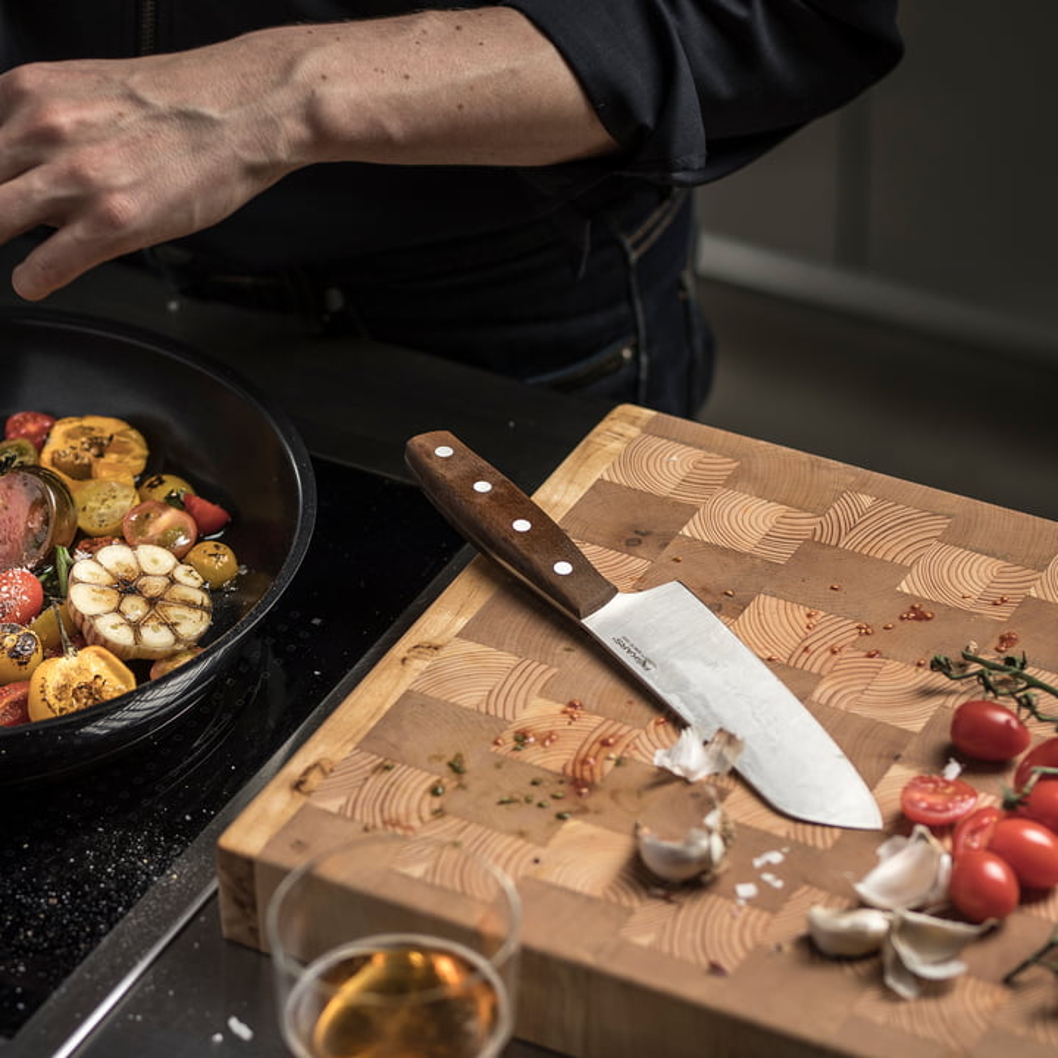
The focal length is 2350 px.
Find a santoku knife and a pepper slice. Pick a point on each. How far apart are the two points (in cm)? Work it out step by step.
Santoku knife: pixel (653, 638), depth ≈ 111.4 cm
Pepper slice: pixel (77, 682), depth ≈ 110.4 cm
Gap across the image ≈ 27.2 cm
Depth gap = 111.4 - 110.4 = 1.0 cm
Distance = sqrt(gap across the image^2 + depth gap^2) = sqrt(27.2^2 + 1.0^2) = 27.2 cm
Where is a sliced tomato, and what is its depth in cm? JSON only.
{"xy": [936, 800], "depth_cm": 102.6}
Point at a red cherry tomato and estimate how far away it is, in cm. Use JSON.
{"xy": [988, 731], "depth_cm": 104.9}
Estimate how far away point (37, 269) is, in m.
1.166
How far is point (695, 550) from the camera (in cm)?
119.4
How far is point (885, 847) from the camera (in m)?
1.008
